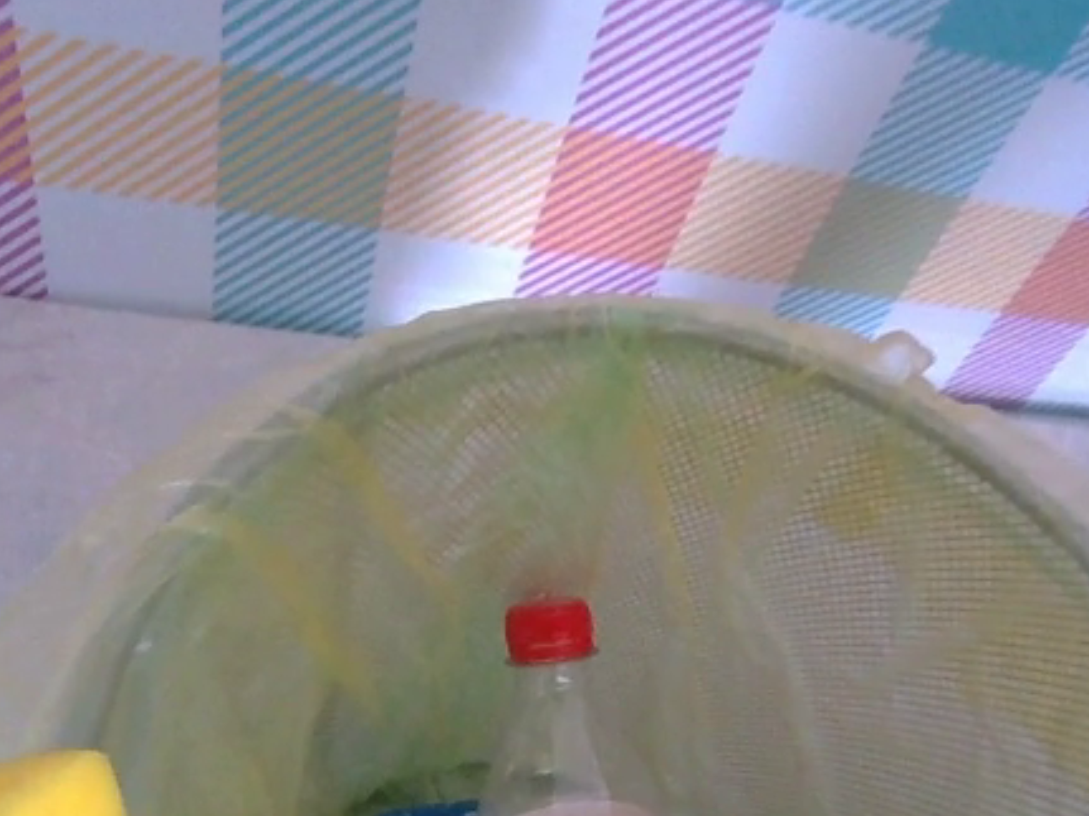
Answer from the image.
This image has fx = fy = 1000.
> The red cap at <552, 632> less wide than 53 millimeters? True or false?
True.
